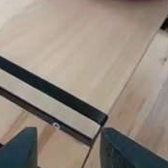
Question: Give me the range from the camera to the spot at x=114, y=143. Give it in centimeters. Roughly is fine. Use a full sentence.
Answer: The z-distance from the camera to the spot at x=114, y=143 is 9 centimeters.

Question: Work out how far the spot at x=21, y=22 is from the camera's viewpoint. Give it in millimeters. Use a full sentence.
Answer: The spot at x=21, y=22 lies at roughly 350 millimeters from the camera.

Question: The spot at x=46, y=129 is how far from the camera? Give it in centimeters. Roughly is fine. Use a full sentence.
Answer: The estimated depth of the spot at x=46, y=129 from the camera is 44 centimeters.

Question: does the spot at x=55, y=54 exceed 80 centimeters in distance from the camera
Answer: no

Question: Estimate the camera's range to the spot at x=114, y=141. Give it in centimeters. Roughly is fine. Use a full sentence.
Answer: The z-distance from the camera to the spot at x=114, y=141 is 9 centimeters.

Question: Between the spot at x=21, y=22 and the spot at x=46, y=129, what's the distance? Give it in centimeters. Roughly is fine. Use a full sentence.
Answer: The vector from the spot at x=21, y=22 to the spot at x=46, y=129 has a length of 16 centimeters.

